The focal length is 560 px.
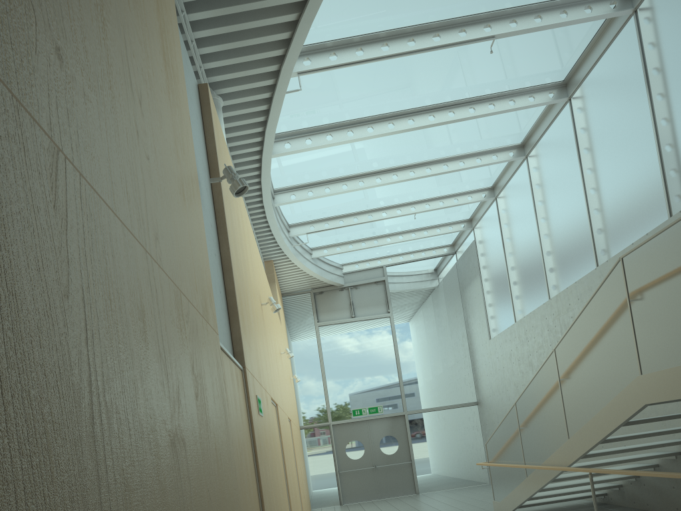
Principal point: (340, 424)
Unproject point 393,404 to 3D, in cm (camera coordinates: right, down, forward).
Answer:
(138, -54, 1476)

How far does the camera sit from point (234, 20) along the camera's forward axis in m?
5.05

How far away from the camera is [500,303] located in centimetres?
1223

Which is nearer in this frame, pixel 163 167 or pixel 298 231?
pixel 163 167

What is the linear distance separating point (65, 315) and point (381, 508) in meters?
11.7

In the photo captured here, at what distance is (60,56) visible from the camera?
1.21 m

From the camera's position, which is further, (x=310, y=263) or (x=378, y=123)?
(x=310, y=263)

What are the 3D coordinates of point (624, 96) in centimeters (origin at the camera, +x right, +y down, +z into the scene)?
(349, -404, 695)

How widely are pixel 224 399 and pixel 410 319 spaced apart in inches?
497

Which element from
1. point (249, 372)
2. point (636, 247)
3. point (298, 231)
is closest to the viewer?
point (249, 372)

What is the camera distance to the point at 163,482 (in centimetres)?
153

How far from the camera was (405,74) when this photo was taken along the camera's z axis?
716 cm

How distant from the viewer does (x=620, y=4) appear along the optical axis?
6515 mm

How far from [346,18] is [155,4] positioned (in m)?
4.45

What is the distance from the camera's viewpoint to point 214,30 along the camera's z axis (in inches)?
200

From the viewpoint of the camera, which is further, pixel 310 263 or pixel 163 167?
pixel 310 263

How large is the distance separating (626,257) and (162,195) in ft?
13.2

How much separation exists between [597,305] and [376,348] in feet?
32.0

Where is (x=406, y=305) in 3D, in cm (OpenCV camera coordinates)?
(175, -316, 1491)

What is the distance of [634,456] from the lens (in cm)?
698

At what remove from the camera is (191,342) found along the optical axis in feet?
7.10

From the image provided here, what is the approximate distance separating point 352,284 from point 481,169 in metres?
4.98

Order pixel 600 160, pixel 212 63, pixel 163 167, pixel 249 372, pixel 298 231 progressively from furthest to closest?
pixel 298 231 → pixel 600 160 → pixel 212 63 → pixel 249 372 → pixel 163 167
